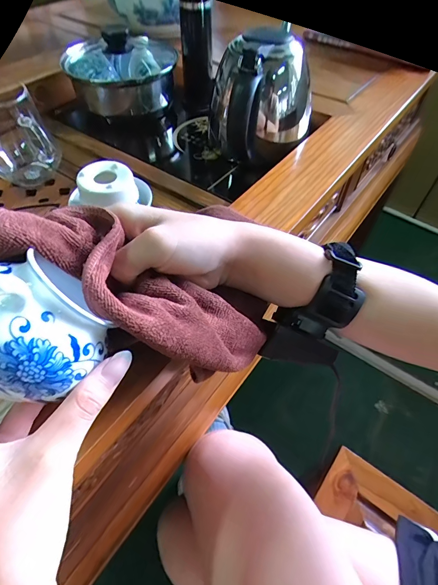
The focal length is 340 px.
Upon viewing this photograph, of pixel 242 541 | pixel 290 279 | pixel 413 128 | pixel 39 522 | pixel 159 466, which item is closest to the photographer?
pixel 39 522

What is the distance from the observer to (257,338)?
24.5cm

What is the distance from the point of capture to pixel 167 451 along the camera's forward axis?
349 mm

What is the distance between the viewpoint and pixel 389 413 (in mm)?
1073

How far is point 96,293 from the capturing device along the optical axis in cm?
16.8

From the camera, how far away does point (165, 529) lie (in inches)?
16.08

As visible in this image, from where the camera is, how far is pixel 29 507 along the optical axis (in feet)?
0.45

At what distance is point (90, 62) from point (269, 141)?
287 mm

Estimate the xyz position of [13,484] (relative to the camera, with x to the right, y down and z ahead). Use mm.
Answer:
(-84, 78, 139)

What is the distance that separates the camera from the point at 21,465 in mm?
142

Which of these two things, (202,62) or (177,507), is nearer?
(177,507)

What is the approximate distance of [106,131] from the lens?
527 mm

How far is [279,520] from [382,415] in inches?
36.72

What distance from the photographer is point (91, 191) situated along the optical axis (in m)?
0.33

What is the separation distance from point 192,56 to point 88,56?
151 millimetres

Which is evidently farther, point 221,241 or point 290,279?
point 290,279

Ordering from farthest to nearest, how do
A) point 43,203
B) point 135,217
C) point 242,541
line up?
point 43,203 > point 242,541 > point 135,217

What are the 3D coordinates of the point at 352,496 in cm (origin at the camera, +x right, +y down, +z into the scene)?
(19.3, 29.4, 49.0)

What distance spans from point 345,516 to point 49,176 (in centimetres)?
62.0

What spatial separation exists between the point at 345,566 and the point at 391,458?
863 millimetres

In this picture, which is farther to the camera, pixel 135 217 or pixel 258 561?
pixel 258 561

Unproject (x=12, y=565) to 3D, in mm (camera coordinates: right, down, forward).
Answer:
(-78, 103, 128)

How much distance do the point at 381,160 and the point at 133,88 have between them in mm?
463
